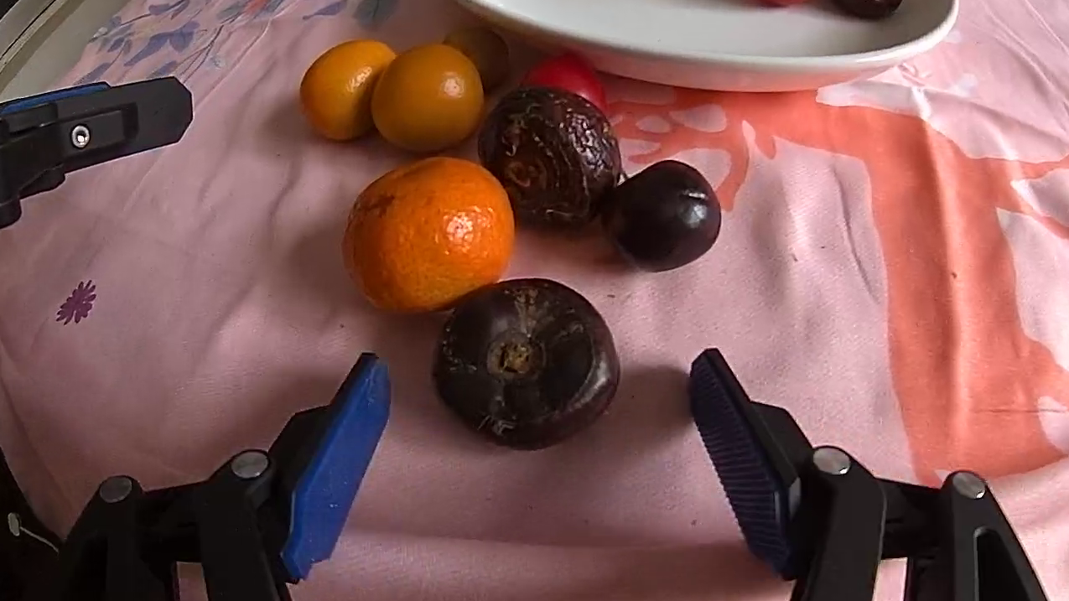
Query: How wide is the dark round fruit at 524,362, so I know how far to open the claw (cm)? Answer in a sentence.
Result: For the dark round fruit at 524,362, the width is 3.9 centimeters.
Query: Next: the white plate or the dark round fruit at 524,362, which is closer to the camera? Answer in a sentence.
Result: For the white plate versus the dark round fruit at 524,362, closer to the camera is the dark round fruit.
